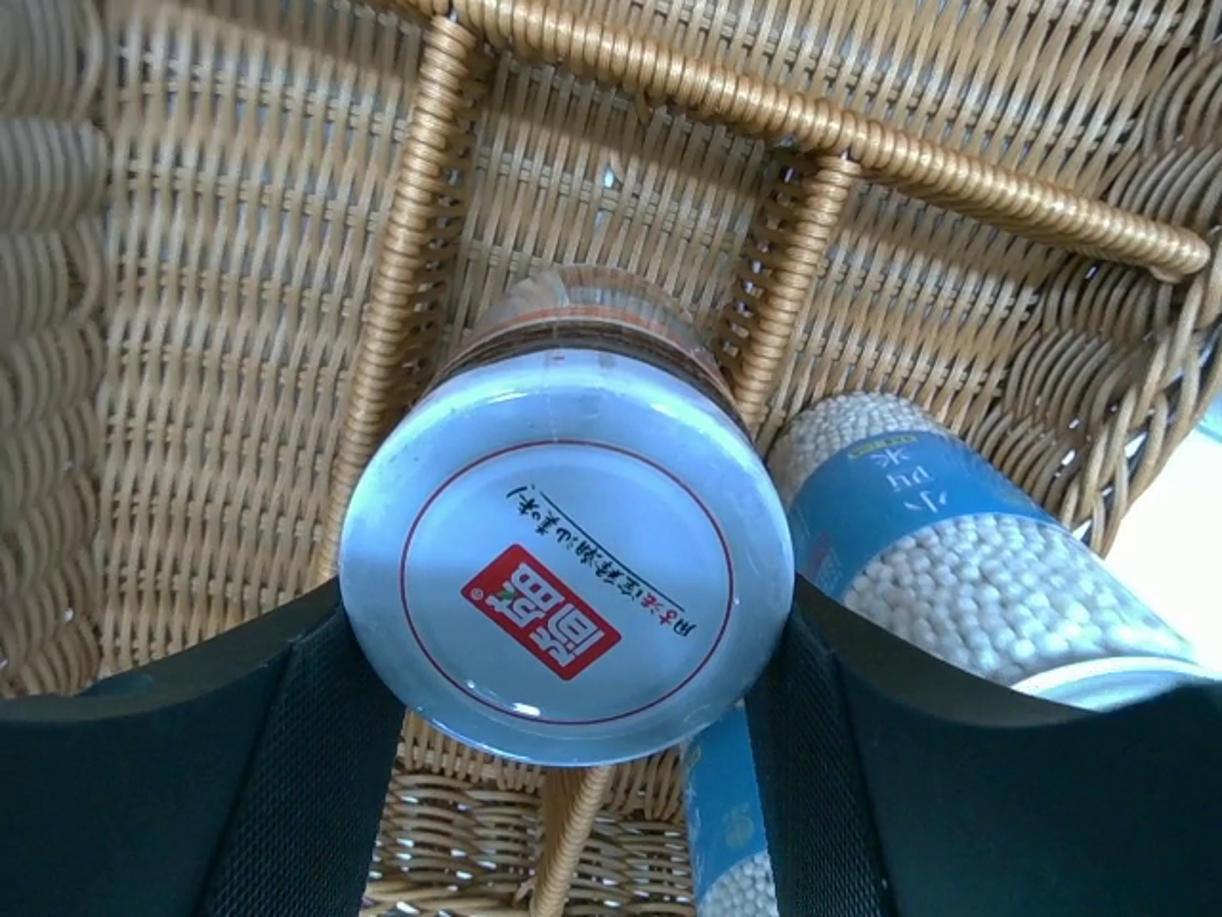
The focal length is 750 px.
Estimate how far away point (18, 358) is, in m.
0.186
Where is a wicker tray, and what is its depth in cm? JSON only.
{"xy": [214, 402], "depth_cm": 22.8}
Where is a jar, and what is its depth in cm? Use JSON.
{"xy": [566, 554], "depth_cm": 9.9}
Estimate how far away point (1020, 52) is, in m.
0.192
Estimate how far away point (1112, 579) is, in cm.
12.2
